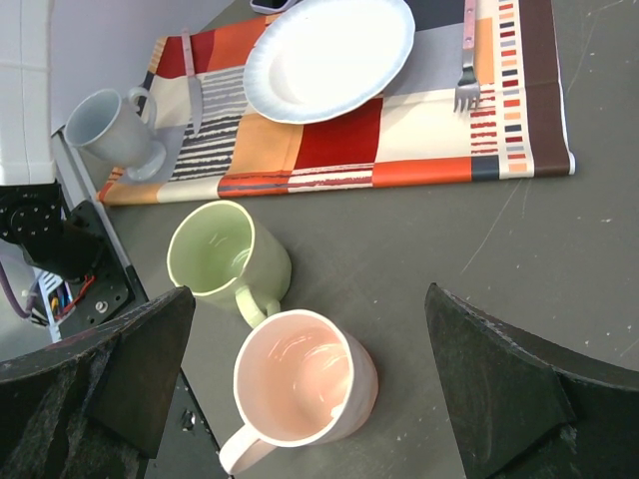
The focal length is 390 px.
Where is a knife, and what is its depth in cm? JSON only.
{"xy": [194, 84], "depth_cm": 57.2}
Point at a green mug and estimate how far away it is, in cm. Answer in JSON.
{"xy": [225, 256], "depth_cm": 39.8}
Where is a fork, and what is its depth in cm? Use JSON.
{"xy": [466, 92], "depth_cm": 40.2}
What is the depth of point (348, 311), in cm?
35.6
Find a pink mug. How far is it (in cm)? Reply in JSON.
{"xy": [305, 378], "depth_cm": 33.5}
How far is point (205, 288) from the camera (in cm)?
36.2
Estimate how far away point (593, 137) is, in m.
0.341
